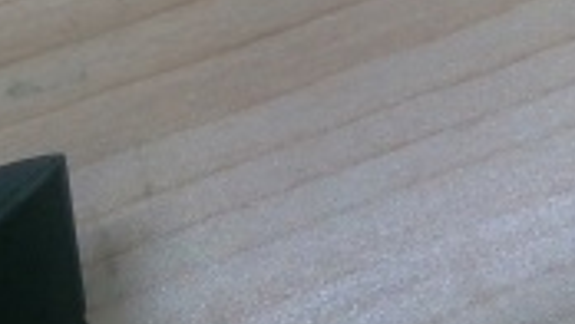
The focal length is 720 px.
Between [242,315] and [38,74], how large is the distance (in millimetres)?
53

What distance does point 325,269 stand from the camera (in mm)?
104

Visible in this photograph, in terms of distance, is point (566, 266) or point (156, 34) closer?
point (566, 266)

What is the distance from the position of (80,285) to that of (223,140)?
30 mm

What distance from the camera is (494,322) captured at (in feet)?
0.32

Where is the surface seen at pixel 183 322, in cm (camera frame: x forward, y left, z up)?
(10.3, 1.4, -2.2)

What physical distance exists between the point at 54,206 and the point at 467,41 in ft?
0.23

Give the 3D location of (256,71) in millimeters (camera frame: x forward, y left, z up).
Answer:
(117, 5, 15)

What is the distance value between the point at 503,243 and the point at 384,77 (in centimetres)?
3.2

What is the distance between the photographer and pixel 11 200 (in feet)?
0.25

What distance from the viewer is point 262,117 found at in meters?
0.11

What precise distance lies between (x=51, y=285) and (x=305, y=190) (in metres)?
0.04

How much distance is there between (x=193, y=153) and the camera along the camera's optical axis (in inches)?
4.44

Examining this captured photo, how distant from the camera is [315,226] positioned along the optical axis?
10.6 cm

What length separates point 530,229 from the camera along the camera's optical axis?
10.3cm

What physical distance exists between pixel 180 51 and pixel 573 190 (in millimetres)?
66

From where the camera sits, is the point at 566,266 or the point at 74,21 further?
the point at 74,21

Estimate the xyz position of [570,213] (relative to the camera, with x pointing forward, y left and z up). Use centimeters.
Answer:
(10.4, -4.2, -0.8)

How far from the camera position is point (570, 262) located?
10.1 centimetres

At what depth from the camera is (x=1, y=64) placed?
12.2 cm
